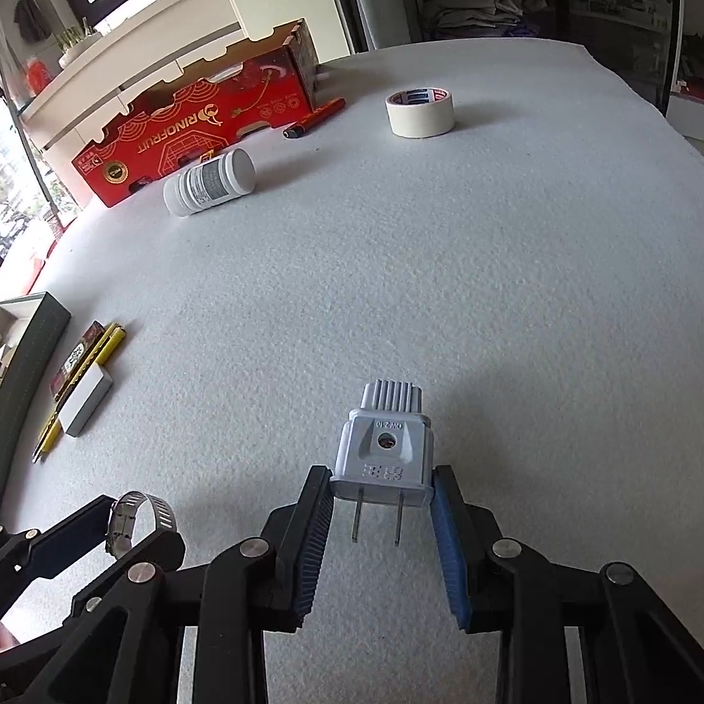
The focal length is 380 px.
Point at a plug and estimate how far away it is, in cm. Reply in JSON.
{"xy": [385, 440], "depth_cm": 12.0}
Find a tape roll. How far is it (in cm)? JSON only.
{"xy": [416, 112], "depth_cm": 23.2}
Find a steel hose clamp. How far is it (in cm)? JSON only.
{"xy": [123, 512], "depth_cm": 13.3}
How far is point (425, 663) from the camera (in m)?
0.107
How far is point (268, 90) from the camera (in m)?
0.283
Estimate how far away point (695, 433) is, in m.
0.120
